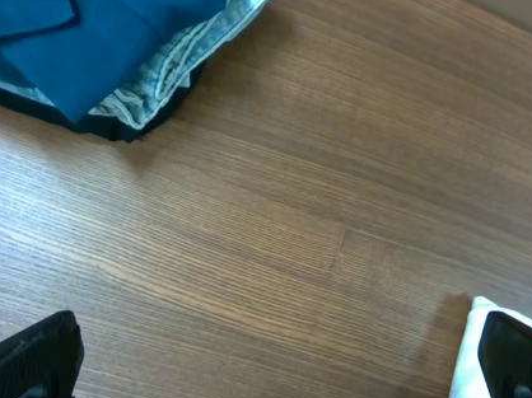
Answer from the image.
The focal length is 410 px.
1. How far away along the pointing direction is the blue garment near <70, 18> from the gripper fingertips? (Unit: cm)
Still 17.3 centimetres.
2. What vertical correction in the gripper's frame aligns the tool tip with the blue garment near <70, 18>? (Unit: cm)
It's 5.6 centimetres up.
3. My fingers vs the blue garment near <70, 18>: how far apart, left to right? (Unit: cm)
My estimate is 11.8 centimetres to the left.
